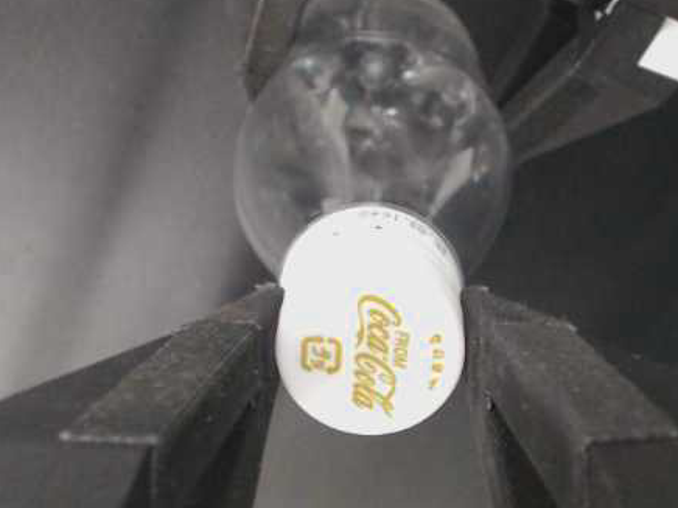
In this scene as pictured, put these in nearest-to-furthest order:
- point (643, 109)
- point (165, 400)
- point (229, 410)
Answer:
point (165, 400) → point (229, 410) → point (643, 109)

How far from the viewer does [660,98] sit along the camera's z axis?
0.247 m

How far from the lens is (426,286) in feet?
0.507

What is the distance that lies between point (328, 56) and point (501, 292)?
0.177 meters

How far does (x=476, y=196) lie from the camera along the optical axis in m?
0.221

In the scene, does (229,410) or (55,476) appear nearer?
(55,476)

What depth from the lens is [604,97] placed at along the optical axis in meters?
0.251

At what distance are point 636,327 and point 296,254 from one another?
0.798ft

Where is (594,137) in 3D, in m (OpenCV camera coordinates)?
(0.089, -0.041, 0.351)

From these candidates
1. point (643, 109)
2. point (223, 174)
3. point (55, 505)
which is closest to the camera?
point (55, 505)

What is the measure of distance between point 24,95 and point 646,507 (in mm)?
314

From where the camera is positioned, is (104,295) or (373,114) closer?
(373,114)

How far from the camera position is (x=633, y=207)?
0.360m

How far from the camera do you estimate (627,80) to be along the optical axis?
0.805 feet

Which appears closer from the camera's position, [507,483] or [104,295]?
[507,483]

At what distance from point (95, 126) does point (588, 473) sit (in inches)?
11.46

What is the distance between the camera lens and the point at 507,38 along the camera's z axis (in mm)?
339

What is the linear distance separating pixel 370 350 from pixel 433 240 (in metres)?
0.023

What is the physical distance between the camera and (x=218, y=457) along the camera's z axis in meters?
0.126

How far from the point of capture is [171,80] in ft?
1.150

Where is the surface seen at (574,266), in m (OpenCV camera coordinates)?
(0.087, 0.005, 0.370)

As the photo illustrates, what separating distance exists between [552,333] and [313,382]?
49 millimetres

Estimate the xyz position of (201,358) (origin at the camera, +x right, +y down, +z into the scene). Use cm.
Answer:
(-1.6, 1.2, 11.4)
